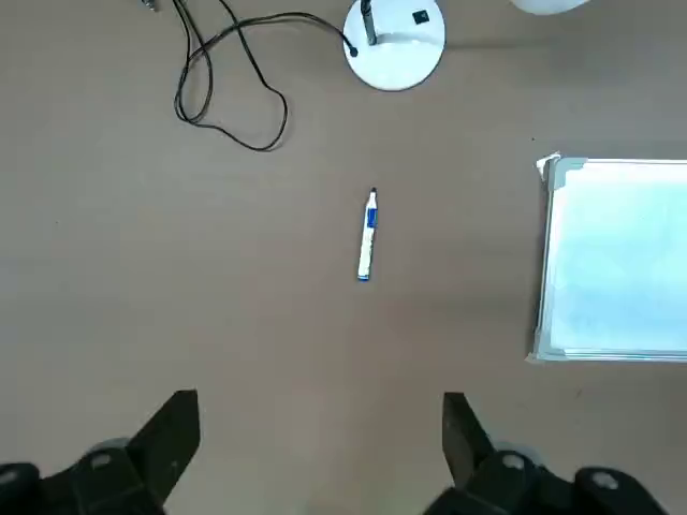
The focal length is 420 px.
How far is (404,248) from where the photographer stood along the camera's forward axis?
620 mm

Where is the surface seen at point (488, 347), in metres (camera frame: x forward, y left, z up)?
(0.635, -0.219, -0.128)

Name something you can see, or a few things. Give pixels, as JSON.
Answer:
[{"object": "looping black cable", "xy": [232, 102]}]

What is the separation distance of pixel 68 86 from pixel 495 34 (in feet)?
2.035

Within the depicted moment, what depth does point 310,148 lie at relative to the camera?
23.87 inches

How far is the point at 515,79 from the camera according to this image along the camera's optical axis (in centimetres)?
58.0

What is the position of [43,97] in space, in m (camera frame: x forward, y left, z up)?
(0.612, 0.447, 0.247)

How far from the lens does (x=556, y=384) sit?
638 mm

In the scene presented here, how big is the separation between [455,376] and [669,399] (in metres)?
0.328

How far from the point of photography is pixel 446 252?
0.619 metres

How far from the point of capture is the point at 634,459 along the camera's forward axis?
0.647 meters

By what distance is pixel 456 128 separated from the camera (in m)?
0.593

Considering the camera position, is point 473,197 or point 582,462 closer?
point 473,197

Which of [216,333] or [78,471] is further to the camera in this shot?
[216,333]

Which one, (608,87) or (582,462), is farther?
(582,462)

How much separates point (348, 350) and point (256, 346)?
14.4cm

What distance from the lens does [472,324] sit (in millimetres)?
631

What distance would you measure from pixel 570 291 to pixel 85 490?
25.37 inches
